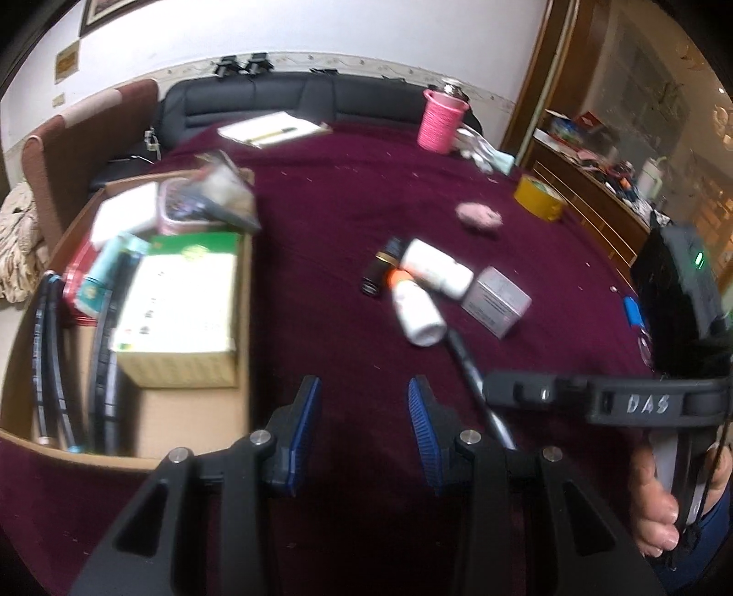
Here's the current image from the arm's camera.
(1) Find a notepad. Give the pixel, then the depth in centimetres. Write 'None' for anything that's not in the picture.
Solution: column 275, row 129, 48.1 centimeters
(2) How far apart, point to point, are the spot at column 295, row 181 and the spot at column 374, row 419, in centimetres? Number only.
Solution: 31.8
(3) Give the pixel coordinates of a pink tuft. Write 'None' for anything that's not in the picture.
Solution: column 479, row 216
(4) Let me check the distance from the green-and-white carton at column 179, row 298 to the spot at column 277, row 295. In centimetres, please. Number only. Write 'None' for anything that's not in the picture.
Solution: 8.8
